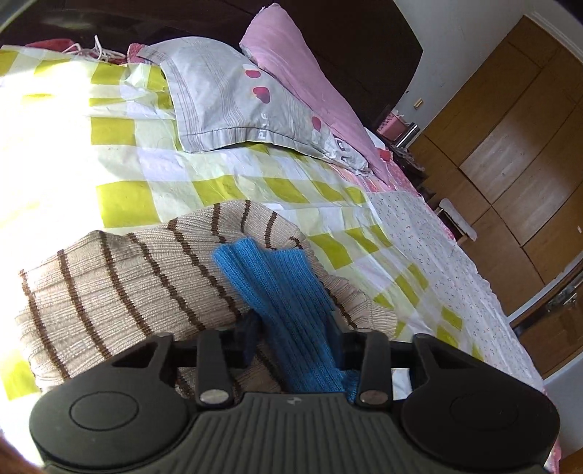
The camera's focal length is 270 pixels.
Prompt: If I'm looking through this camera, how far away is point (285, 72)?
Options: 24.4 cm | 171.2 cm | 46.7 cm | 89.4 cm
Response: 46.7 cm

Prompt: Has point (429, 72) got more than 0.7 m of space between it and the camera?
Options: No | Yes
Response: Yes

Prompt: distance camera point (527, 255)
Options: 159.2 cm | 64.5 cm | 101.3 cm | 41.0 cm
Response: 159.2 cm

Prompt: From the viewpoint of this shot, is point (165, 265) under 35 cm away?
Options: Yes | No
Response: Yes

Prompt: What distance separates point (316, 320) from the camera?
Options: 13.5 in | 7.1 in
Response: 7.1 in

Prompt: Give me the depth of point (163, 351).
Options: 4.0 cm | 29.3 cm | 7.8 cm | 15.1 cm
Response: 7.8 cm

